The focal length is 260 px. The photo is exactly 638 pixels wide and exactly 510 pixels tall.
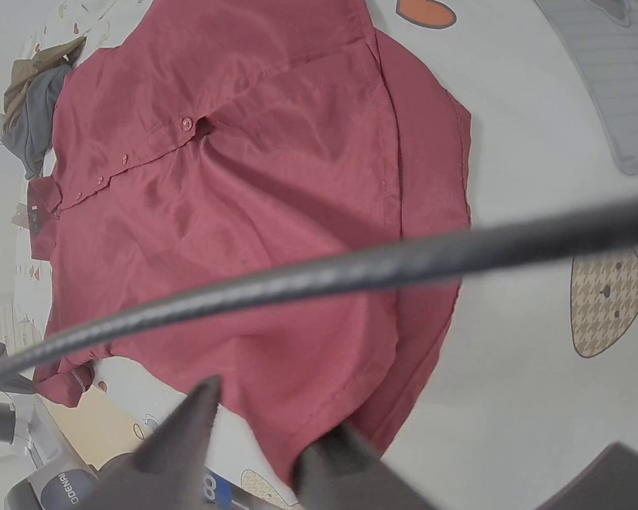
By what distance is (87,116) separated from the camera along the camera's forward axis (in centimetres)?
27.2

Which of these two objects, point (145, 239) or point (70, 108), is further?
point (70, 108)

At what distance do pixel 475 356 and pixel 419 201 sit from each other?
8.0cm

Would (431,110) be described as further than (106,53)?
No

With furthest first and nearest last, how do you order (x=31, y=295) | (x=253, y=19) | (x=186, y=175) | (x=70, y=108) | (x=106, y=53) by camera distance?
(x=31, y=295), (x=70, y=108), (x=106, y=53), (x=186, y=175), (x=253, y=19)

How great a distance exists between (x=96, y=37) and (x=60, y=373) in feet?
2.463

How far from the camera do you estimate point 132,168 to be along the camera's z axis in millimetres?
222

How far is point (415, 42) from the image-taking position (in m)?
0.127

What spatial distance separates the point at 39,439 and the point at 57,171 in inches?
19.63

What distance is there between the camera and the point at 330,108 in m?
0.140

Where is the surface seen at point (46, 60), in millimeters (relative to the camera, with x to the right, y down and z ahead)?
(-680, -529, 345)

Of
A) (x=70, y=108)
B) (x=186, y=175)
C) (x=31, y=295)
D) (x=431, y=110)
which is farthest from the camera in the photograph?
(x=31, y=295)

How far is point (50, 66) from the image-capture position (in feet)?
1.188

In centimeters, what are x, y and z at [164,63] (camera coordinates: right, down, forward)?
(-12.5, -16.9, 17.0)

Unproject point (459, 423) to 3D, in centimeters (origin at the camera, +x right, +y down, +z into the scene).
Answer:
(7.7, 8.6, 12.2)

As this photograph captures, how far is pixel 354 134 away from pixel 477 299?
102mm

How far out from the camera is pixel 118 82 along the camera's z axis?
19.9 centimetres

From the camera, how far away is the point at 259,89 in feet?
0.508

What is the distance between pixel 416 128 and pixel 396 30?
0.238 feet

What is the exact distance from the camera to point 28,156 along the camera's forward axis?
391mm

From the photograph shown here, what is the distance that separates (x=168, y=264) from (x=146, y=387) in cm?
15.8

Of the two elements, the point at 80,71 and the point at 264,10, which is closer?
the point at 264,10

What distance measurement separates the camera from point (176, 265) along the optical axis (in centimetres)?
17.6
